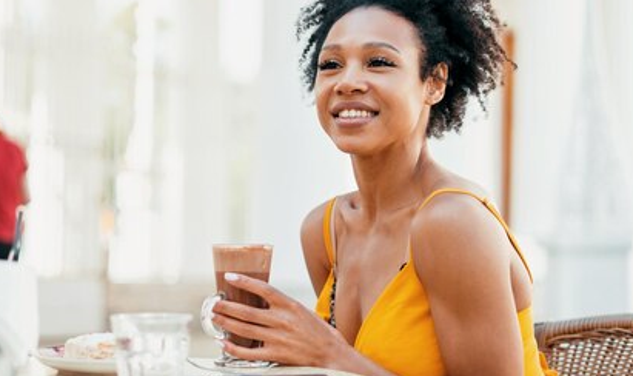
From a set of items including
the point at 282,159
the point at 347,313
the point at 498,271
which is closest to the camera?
the point at 498,271

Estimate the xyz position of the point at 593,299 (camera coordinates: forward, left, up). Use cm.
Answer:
(594, -158, -64)

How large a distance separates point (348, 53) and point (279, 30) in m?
3.47

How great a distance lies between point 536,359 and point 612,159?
462 cm

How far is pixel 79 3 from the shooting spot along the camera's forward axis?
394 inches

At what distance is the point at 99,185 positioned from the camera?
10063 millimetres

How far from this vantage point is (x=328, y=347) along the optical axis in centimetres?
165

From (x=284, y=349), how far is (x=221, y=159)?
9.76 meters

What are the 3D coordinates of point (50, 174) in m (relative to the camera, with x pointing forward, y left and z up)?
(9.70, 2.52, 0.13)

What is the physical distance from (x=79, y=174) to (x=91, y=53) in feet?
3.96

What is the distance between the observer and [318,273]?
7.20 ft

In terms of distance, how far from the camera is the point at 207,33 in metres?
11.2

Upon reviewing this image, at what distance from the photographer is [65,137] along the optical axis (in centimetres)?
987

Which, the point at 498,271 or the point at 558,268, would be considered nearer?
the point at 498,271

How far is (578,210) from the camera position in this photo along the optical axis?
20.3 feet

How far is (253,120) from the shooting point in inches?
448

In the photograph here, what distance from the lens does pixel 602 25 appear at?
10433mm

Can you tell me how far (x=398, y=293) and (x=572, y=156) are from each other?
481 cm

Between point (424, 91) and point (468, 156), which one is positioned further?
point (468, 156)

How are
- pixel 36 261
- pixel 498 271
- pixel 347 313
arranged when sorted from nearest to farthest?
pixel 498 271 < pixel 347 313 < pixel 36 261

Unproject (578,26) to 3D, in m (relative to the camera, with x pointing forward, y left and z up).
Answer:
(8.41, -2.10, 1.29)

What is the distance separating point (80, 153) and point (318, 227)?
8.14 m

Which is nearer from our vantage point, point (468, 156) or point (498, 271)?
point (498, 271)
